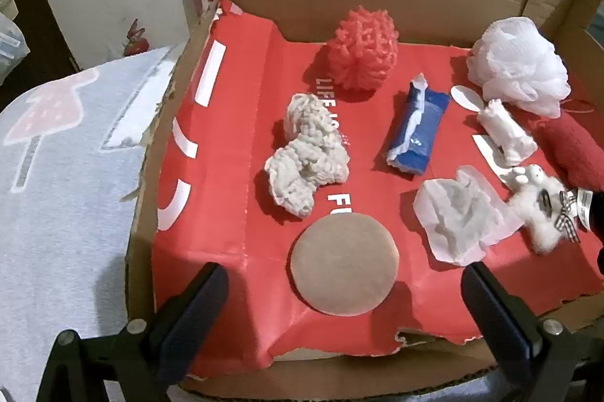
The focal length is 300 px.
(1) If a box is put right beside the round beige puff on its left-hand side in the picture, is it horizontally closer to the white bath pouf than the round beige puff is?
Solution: No
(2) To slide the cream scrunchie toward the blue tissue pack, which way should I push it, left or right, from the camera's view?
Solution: Right
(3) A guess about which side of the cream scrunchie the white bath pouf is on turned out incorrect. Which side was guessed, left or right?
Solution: Left
